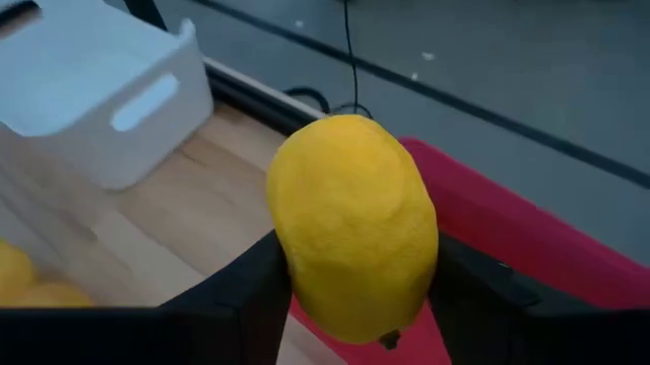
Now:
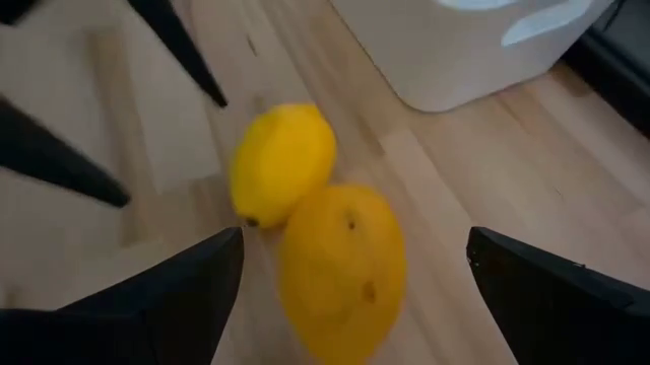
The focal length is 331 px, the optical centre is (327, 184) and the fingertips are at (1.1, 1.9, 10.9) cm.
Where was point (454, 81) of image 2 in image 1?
[117, 164]
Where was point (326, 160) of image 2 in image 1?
[22, 273]
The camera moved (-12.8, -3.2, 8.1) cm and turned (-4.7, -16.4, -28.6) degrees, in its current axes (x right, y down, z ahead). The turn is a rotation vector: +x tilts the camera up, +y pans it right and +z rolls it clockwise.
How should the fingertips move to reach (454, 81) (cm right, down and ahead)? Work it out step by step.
Match in image 1: (117, 164)
Lens distortion: small
With the camera's turn undone = (117, 164) rotated by (4.7, 16.4, 28.6) degrees = (263, 74)
Shift in x = 263 - 454 = -191 px
Pixels from centre = 263 - 327 = -64 px
Depth = (focal length * move right - pixels from centre * move ahead) / shift = (331 * (-12.8) - (-64) * 8.1) / (-191) = (-4236.8 - (-518.4)) / (-191) = -3718.4 / (-191) = 19.5 cm
Right of the camera = (x - centre x) * depth / focal length = (454 - 327) * 19.5 / 331 = 7.5 cm
Down from the camera = (y - centre y) * depth / focal length = (81 - 184) * 19.5 / 331 = -6.1 cm
Offset = (right, down, depth) - fingertips = (7.5, -6.1, 19.5) - (1.1, 1.9, 10.9) = (6.4, -8.0, 8.6) cm
Between the fingers? no
